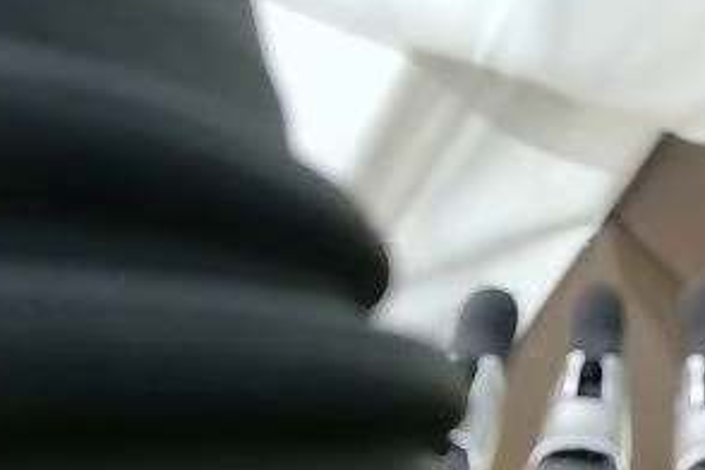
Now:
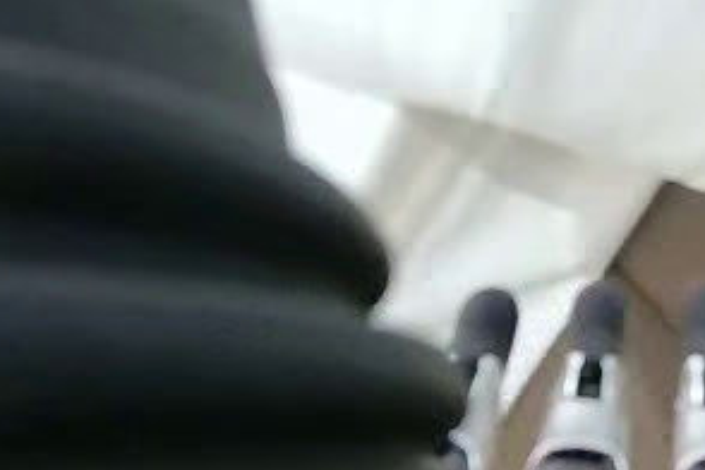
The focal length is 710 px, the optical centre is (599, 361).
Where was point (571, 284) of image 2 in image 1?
[571, 235]
